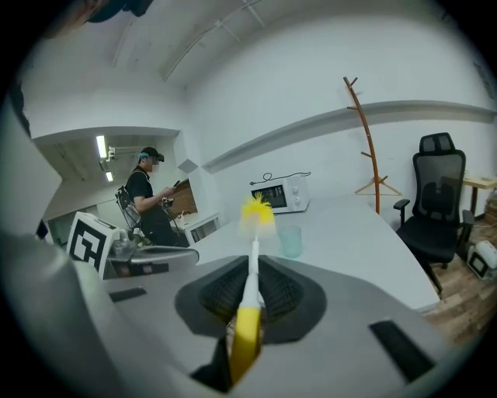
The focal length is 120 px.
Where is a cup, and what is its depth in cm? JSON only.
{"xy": [291, 240], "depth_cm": 36.5}
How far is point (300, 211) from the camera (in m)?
0.785
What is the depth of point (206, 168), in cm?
174.3
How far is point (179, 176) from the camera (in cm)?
219.4
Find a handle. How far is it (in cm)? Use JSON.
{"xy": [250, 281], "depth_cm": 9.4}
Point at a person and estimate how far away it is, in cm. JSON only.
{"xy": [148, 206], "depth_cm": 92.4}
